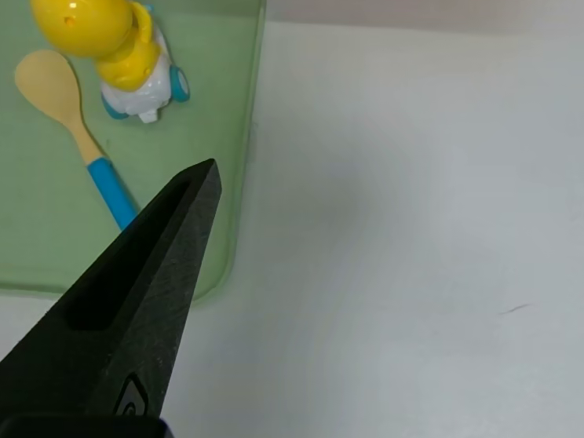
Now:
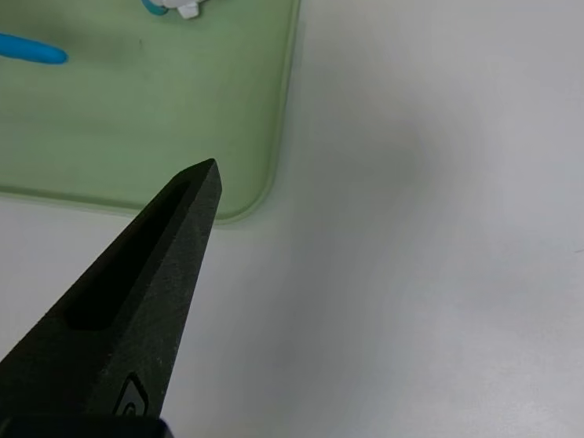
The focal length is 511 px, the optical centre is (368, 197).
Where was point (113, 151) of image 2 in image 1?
[81, 245]
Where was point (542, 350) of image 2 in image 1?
[483, 399]
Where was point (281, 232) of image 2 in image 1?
[243, 311]
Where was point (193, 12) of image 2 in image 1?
[153, 117]
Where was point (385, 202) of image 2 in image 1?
[336, 276]
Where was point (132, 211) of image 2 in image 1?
hidden
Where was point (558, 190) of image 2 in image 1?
[485, 255]
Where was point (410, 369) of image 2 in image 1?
[368, 428]
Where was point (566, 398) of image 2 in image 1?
out of view
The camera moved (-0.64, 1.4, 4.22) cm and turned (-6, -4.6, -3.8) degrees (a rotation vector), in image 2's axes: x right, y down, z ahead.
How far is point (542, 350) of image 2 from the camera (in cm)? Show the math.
Same point in image 1: (483, 399)
Lens distortion: small
Corrected for the turn = (483, 399) rotated by (6, 4.6, 3.8) degrees = (510, 351)
Disparity in x = 510 - 542 = -32 px
Pixels from centre = 510 - 368 = 142 px
Depth = (focal length * move right - pixels from centre * move ahead) / disparity = (511 * (-0.64) - 142 * 4.22) / (-32) = (-327.04 - 599.24) / (-32) = -926.28 / (-32) = 28.9 cm
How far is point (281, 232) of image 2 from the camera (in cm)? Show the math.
Same point in image 1: (243, 311)
Lens distortion: small
Corrected for the turn = (243, 311) rotated by (6, 4.6, 3.8) degrees = (282, 248)
Disparity in y = 248 - 232 = 16 px
Pixels from centre = 248 - 197 = 51 px
Depth = (focal length * move down - pixels from centre * move ahead) / disparity = (511 * 1.4 - 51 * 4.22) / 16 = (715.4 - 215.22) / 16 = 500.18 / 16 = 31.3 cm
